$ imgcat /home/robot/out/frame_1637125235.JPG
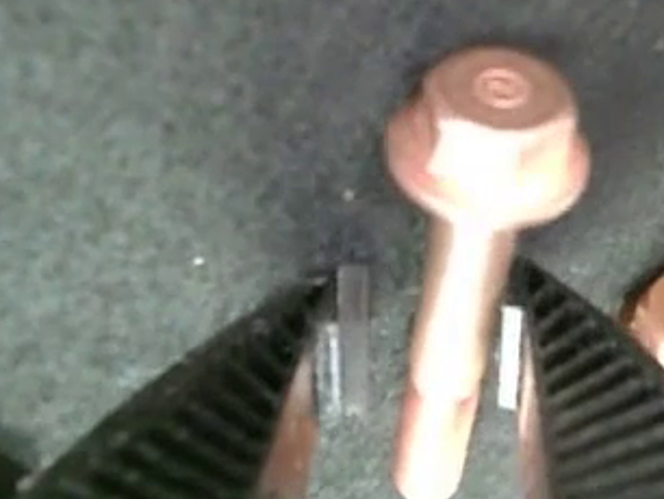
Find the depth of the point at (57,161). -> 12.1 cm
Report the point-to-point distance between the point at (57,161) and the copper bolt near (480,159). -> 5.1 cm
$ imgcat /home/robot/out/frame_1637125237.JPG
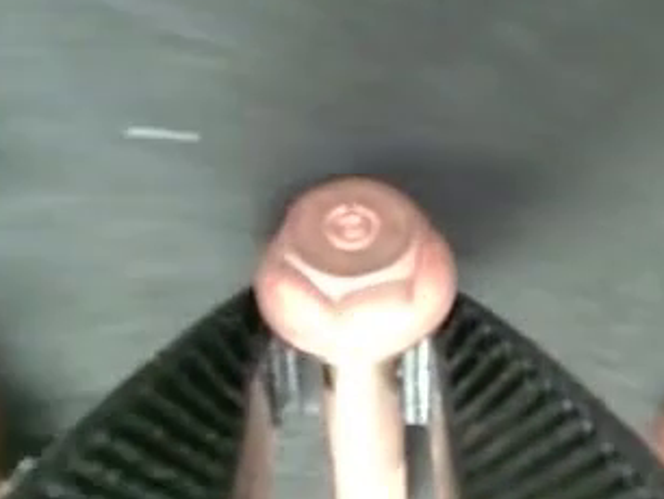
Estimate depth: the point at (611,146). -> 13.7 cm
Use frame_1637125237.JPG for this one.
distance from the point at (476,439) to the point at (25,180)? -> 6.7 cm
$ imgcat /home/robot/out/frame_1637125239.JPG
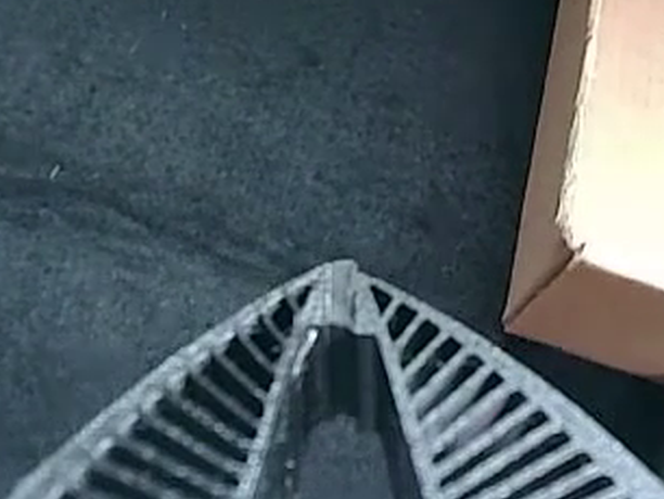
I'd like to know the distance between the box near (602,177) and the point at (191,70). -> 10.6 cm
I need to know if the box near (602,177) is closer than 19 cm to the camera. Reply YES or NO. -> NO
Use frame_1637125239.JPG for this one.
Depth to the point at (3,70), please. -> 22.1 cm
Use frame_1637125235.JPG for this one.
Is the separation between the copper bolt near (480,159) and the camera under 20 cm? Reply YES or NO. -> YES
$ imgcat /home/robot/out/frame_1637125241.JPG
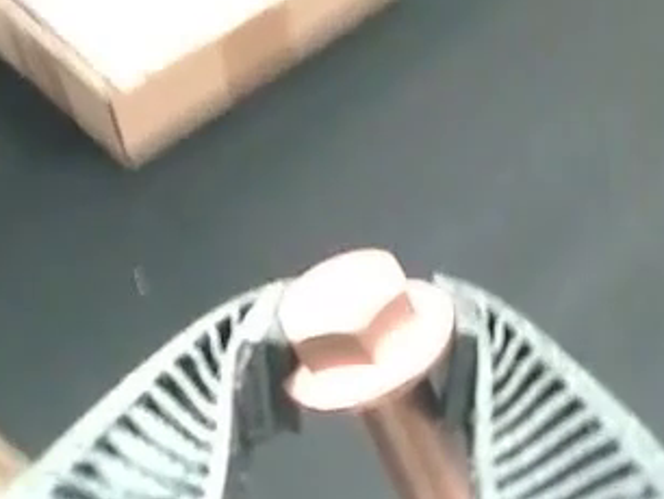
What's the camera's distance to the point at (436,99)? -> 49.2 cm
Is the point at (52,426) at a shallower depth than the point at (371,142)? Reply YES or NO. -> YES
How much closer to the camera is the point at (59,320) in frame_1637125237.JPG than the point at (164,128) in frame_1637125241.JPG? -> 30.9 cm
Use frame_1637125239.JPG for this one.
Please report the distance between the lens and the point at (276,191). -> 22.6 cm
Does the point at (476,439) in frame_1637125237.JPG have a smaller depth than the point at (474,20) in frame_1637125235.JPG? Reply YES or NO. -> YES
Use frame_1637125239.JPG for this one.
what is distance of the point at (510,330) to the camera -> 22.2 cm
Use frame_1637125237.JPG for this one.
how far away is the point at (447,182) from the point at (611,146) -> 2.4 cm
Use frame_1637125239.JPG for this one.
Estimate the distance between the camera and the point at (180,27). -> 24.0 cm
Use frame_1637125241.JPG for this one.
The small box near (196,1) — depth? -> 46.5 cm
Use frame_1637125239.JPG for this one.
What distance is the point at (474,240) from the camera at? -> 23.4 cm
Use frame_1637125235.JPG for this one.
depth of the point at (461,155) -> 12.0 cm
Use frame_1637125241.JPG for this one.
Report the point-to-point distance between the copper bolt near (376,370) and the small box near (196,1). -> 38.0 cm
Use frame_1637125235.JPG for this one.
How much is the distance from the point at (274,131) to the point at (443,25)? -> 2.6 cm
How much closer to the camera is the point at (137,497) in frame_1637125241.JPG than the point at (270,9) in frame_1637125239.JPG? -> 15.8 cm
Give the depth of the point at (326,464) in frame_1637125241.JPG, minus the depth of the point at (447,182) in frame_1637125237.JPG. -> 24.9 cm
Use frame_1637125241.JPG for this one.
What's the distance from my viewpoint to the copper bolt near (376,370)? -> 11.5 cm
